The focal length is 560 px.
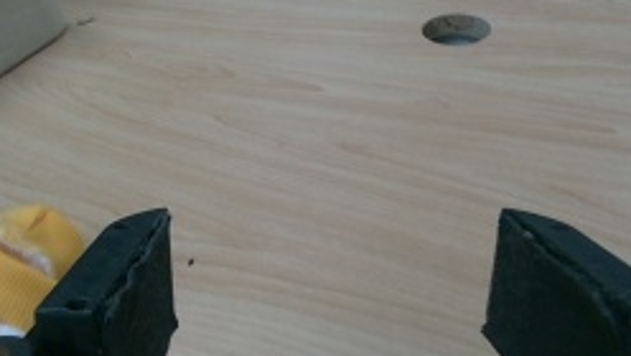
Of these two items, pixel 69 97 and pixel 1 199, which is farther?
pixel 69 97

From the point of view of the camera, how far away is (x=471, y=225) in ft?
0.90

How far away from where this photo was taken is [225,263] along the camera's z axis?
269mm

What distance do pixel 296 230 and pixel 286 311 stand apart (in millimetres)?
50

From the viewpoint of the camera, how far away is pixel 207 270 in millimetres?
266

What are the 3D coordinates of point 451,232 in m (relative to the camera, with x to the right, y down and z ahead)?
(0.066, 0.027, 0.271)

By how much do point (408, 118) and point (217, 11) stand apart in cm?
23.4

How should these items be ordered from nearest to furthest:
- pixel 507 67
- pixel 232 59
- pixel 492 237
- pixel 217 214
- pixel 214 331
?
pixel 214 331, pixel 492 237, pixel 217 214, pixel 507 67, pixel 232 59

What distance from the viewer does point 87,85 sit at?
417 millimetres

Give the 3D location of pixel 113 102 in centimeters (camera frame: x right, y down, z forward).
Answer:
(-14.6, -5.4, 39.4)

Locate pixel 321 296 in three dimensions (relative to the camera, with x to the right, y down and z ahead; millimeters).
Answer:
(3, 54, 249)

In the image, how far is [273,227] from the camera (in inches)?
11.22

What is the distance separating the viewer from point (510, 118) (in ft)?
1.10

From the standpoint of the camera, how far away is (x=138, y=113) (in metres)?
0.38

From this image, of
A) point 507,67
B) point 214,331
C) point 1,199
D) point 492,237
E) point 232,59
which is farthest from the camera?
point 232,59

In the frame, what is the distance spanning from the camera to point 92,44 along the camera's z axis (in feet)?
1.54

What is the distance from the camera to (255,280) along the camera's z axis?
259 mm

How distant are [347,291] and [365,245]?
29mm

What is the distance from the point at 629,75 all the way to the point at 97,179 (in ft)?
1.10

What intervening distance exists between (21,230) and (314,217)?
0.14 meters

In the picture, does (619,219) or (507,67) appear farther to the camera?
(507,67)

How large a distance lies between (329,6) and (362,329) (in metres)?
0.32

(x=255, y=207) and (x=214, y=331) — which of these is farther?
(x=255, y=207)
